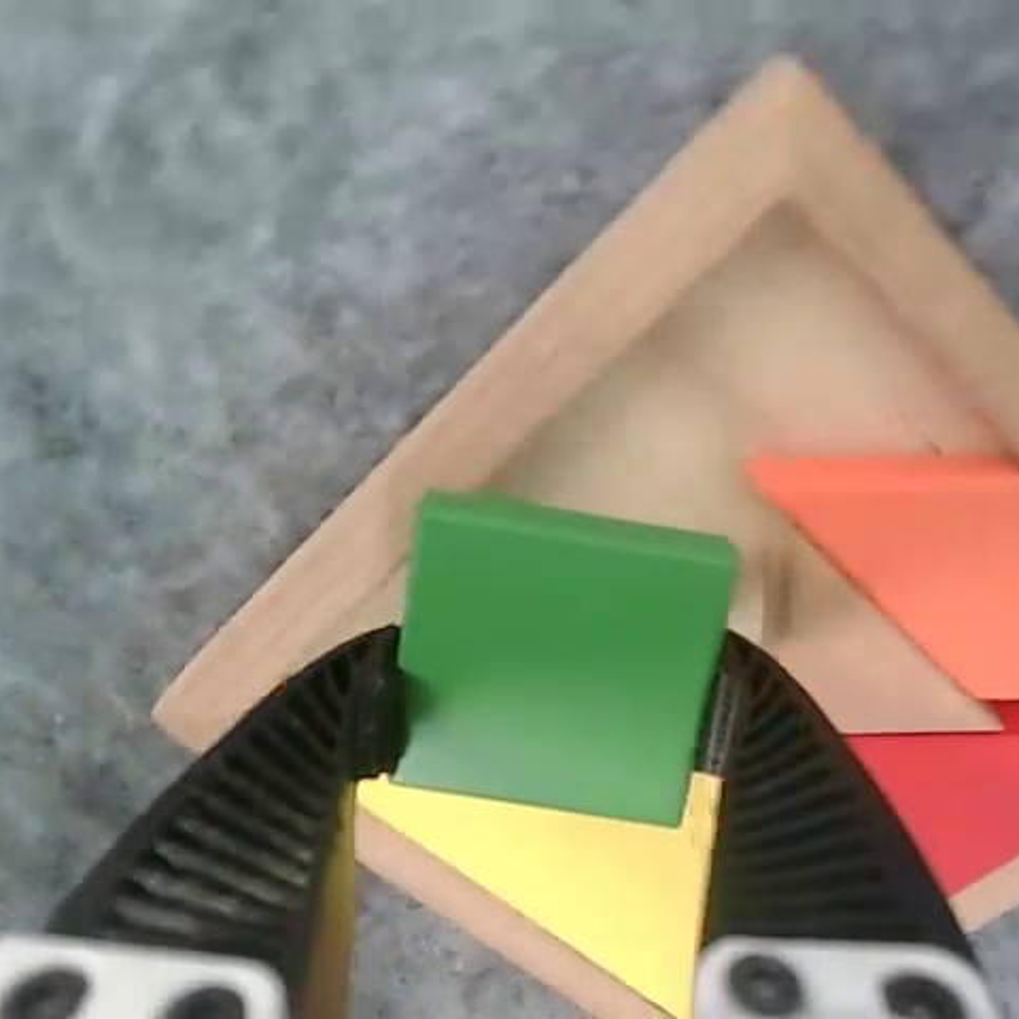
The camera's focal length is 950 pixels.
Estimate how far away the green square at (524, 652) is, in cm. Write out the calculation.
Real span ≈ 3.6 cm
Edges: (403, 632), (709, 683)
Span in pixels = sqrt((709 - 403)^2 + (683 - 632)^2) = 310 px
Depth = focal length * real span / span in pixels = 950 * 3.6 / 310 = 11.0 cm
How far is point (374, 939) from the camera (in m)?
0.171
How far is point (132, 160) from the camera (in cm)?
11.3
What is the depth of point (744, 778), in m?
0.099
